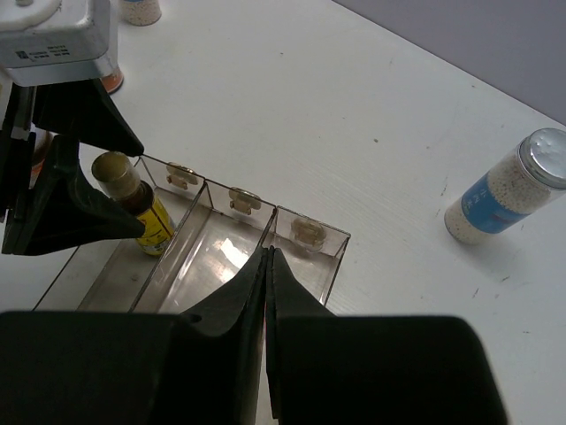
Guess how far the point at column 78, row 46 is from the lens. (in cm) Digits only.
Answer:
13.8
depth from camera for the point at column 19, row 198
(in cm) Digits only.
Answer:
18.7
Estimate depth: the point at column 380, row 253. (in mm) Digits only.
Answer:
406
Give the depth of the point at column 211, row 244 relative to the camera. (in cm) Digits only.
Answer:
39.7
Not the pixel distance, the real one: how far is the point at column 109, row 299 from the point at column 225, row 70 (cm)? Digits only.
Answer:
35.6
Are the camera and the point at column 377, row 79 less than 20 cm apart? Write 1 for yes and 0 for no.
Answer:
0
